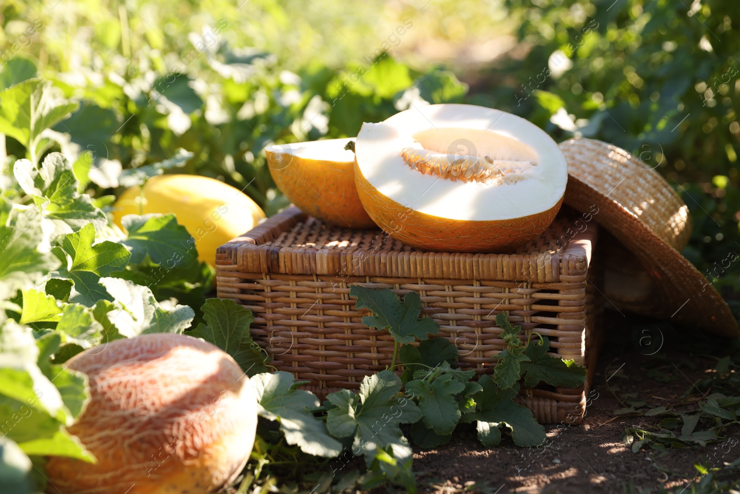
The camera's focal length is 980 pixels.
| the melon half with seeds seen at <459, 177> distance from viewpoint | 36.6 in. |
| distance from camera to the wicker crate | 35.7 in. |
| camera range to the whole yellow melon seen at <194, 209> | 45.8 in. |
